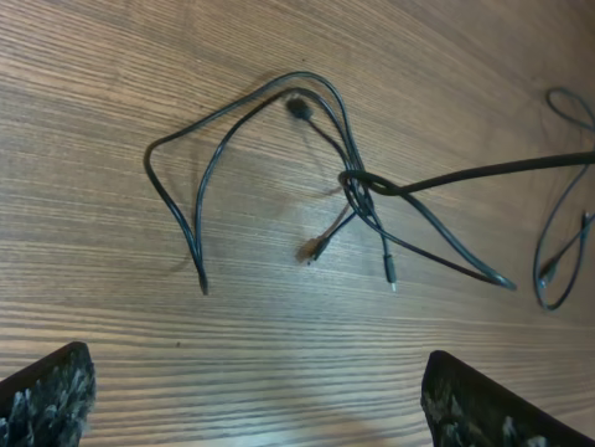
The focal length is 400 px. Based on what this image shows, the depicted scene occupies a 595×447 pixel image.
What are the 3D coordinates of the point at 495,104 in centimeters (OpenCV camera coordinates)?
(21.2, -12.8, 45.0)

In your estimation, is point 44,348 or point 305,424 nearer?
point 44,348

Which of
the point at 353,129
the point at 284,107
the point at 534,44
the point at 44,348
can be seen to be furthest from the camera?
the point at 534,44

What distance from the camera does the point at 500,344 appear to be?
1.689 feet

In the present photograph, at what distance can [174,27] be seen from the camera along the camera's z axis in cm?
25.0

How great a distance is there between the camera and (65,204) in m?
0.226

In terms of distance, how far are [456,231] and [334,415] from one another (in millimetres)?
225

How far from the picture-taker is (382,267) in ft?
1.251

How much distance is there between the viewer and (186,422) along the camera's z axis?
0.943 feet

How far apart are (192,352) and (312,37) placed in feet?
0.825

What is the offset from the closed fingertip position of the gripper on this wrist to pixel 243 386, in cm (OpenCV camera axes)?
(-3.3, 9.4, 21.6)

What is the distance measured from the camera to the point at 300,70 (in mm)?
307

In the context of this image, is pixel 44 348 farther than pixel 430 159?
No

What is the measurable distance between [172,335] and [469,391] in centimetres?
23.3

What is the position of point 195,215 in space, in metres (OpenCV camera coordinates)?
(-0.071, -0.006, 0.272)

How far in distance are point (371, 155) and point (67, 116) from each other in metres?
0.239

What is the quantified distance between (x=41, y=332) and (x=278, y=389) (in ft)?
0.611

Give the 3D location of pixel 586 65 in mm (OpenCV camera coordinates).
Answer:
(374, -205, 550)

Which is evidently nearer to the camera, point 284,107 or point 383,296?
point 284,107

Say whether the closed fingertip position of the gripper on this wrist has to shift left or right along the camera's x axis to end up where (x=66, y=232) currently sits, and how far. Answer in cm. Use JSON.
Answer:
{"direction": "left", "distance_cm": 12.9}

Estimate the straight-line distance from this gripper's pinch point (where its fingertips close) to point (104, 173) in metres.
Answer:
0.190

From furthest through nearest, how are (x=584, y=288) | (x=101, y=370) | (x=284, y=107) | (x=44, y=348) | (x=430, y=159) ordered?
(x=584, y=288) > (x=430, y=159) > (x=284, y=107) > (x=101, y=370) > (x=44, y=348)

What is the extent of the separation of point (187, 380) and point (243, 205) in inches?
5.23

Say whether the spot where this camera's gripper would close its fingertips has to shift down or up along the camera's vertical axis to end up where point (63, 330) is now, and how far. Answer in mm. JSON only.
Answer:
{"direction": "down", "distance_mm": 32}

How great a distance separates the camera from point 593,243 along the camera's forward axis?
0.624m

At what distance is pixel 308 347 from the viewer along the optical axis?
0.343m

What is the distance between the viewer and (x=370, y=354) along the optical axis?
38.7cm
